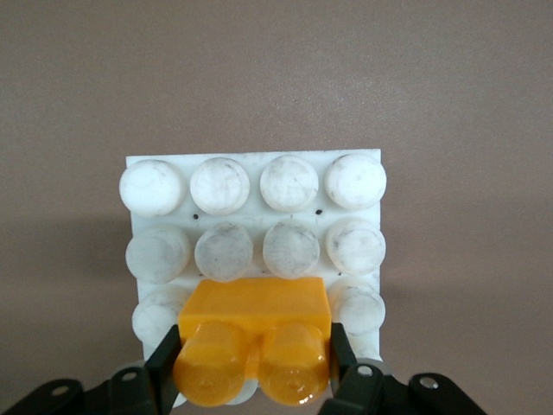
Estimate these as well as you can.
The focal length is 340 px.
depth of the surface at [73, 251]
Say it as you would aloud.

seventeen centimetres

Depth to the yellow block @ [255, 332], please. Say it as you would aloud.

fourteen centimetres

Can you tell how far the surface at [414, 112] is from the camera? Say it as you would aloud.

seventeen centimetres

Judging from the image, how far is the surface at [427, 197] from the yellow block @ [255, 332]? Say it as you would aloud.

eleven centimetres

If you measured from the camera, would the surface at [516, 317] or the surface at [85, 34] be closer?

the surface at [85, 34]

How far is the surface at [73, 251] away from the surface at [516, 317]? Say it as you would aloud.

twenty-four centimetres

